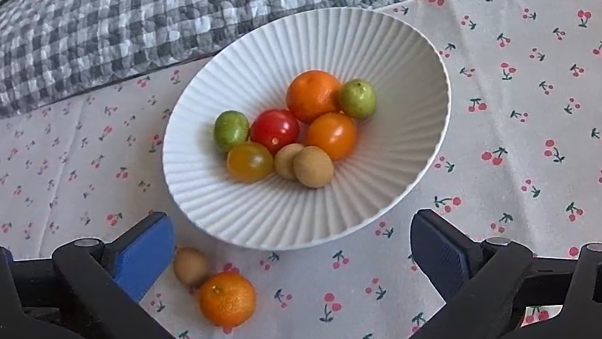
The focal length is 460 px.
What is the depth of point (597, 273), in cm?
7.3
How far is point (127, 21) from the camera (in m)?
0.485
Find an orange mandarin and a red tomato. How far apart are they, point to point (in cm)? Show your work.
Orange mandarin: at (313, 95), depth ≈ 33.5 cm
Red tomato: at (274, 130), depth ≈ 33.2 cm
Offset across the image ≈ 3.8 cm
Depth offset = 33.5 − 33.2 = 0.3 cm
Distance = √(offset across the image² + depth offset²) = √(3.8² + 0.3²) = 3.8 cm
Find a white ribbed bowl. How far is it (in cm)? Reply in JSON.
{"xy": [293, 212], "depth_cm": 29.3}
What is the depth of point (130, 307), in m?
0.068
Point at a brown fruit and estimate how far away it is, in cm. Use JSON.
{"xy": [191, 266], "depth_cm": 29.6}
